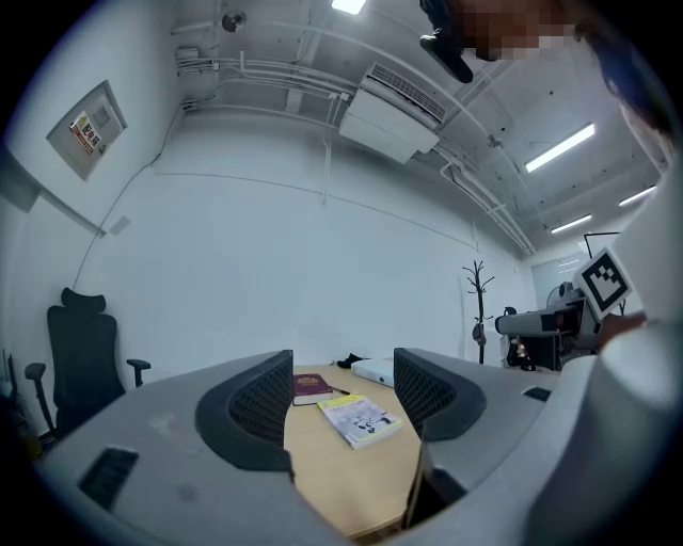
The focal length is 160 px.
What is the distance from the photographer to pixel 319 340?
105.7 centimetres

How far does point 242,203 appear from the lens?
3.443 ft

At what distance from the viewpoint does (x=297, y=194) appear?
4.059 feet

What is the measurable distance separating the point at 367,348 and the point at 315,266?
0.748 metres

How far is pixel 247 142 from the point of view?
1.152 metres

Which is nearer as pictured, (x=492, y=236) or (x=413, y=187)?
(x=413, y=187)

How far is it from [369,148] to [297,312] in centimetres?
211.9

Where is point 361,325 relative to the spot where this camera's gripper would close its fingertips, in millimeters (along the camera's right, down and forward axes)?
(121, 362, 1090)

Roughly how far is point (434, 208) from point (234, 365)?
2514 millimetres

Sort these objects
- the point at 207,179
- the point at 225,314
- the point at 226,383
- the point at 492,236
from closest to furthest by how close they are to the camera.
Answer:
the point at 226,383, the point at 225,314, the point at 207,179, the point at 492,236

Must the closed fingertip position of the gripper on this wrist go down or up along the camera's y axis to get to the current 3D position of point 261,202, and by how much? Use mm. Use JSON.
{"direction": "up", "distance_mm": 593}

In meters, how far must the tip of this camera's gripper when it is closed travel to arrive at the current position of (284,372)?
0.053

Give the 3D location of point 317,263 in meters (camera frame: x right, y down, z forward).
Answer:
(-0.199, -0.059, 1.177)

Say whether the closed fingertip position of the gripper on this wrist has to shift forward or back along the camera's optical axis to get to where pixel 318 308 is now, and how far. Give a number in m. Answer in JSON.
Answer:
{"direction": "forward", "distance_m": 0.997}

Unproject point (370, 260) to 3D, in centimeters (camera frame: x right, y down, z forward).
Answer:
(22.6, -9.6, 136.5)

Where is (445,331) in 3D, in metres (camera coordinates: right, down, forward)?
(1.117, 0.657, 1.558)

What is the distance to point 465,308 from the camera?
179.9 centimetres

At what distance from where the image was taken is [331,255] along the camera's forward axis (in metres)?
1.235

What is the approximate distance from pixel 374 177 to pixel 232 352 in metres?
2.051

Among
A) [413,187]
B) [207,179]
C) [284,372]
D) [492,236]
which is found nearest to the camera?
[284,372]

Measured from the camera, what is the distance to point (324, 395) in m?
0.534

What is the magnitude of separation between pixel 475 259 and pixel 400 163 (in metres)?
1.886

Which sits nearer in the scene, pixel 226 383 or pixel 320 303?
pixel 226 383

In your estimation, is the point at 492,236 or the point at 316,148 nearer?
the point at 316,148

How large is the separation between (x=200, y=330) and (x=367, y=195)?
177.7 cm

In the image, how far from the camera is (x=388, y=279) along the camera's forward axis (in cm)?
139.7

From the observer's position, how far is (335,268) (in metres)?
1.226
